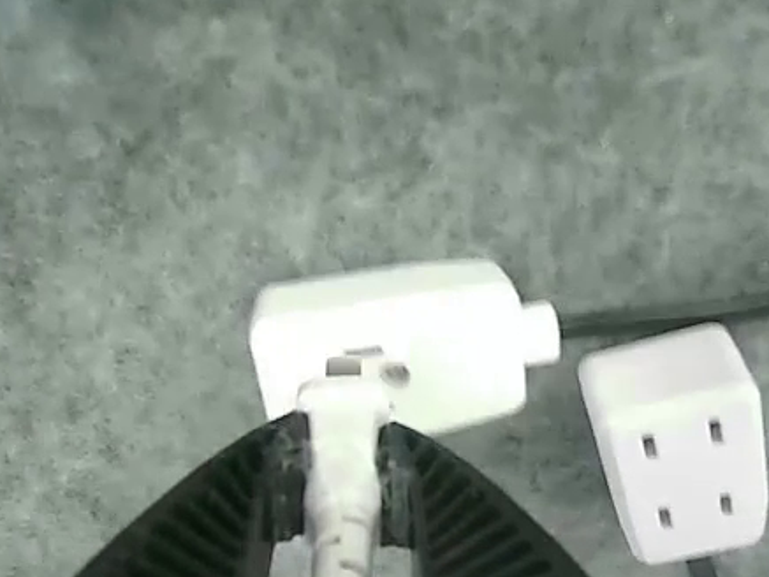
The width across the cube socket at 676,442 works out to 3.0 centimeters.
For the white outlet socket at 393,335 versus the white two-prong plug, the deeper object is the white outlet socket.
